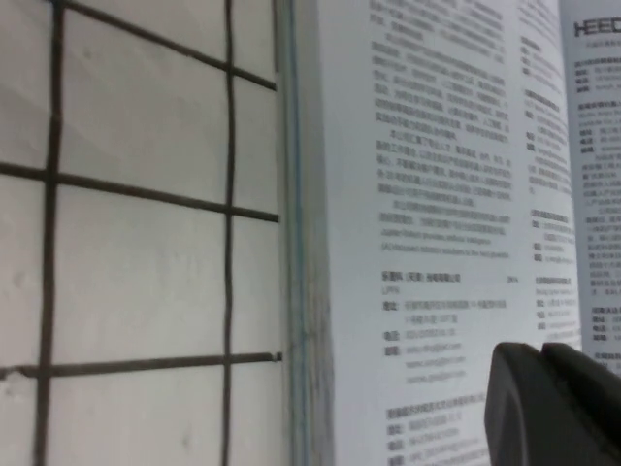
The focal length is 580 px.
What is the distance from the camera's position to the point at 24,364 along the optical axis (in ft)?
0.413

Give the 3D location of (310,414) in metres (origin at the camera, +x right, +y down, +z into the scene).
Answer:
(-0.001, 0.057, 0.184)

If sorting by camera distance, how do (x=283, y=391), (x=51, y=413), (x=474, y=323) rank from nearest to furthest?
(x=51, y=413)
(x=283, y=391)
(x=474, y=323)

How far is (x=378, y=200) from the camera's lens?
0.227 metres

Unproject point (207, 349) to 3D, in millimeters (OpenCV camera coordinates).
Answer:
(-29, 31, 160)

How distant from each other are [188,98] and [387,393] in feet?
0.416

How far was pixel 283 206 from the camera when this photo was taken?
189 millimetres

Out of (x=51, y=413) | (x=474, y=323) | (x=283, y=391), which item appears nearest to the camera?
(x=51, y=413)

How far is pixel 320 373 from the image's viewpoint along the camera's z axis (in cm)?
18.8

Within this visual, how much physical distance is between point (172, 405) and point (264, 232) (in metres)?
0.058

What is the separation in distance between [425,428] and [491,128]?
0.157m

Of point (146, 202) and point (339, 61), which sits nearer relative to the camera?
point (146, 202)

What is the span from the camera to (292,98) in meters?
0.195

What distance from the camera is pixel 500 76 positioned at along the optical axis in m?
0.315

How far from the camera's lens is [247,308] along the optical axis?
172mm

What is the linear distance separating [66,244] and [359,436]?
0.120 m

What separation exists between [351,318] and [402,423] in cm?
4.8

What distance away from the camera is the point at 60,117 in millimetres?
140

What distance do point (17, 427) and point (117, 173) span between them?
6.3cm

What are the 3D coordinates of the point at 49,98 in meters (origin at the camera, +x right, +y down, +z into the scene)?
(-0.062, -0.032, 0.138)

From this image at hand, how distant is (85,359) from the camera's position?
13.6 cm

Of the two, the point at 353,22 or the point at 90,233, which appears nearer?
the point at 90,233

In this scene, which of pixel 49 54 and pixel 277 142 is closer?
pixel 49 54
